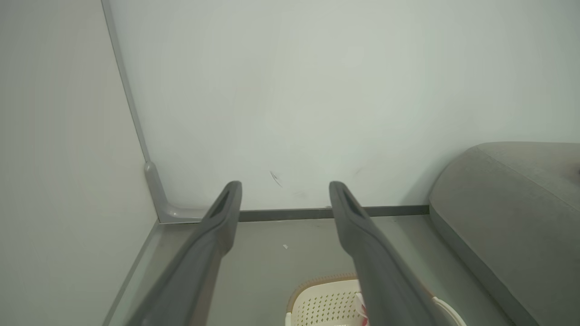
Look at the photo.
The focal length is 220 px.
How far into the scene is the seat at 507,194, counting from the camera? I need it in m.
0.492 m or so.
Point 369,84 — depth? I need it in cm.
Point 369,84 sits about 56.1 cm away.
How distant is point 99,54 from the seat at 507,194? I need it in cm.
About 90.5 cm.
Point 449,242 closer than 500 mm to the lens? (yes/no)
no
